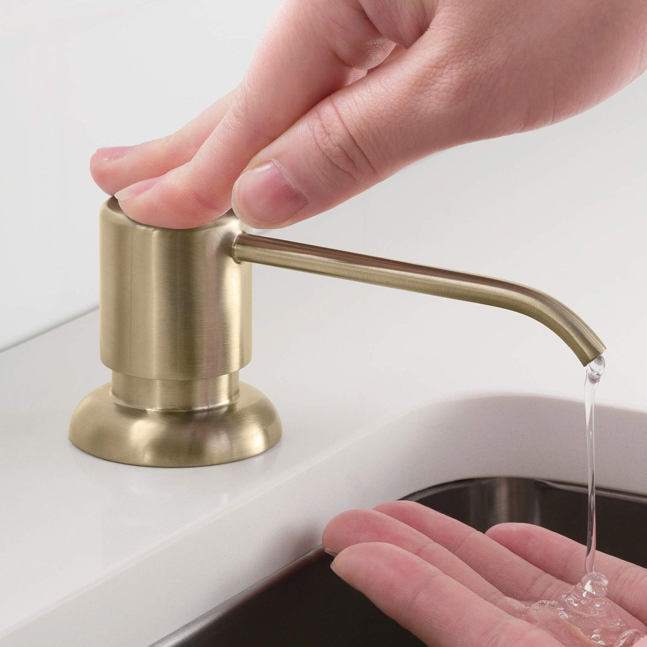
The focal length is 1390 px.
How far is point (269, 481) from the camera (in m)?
0.356
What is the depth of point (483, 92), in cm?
30.6
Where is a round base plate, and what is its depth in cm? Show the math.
Pixel: (174, 431)
Endpoints: (69, 431), (279, 431)
Apparent size = 279 − 69 = 210 px
Physical size ≈ 5.5 cm
Depth = focal length × physical size / apparent size = 1390 × 5.5 / 210 = 36.4 cm
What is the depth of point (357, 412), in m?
0.401
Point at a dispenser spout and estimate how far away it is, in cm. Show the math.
Pixel: (423, 284)
Endpoints: (236, 238), (604, 346)
Apparent size = √((604 − 236)² + (346 − 238)²) = 384 px
Physical size ≈ 8.9 cm
Depth = focal length × physical size / apparent size = 1390 × 8.9 / 384 = 32.2 cm
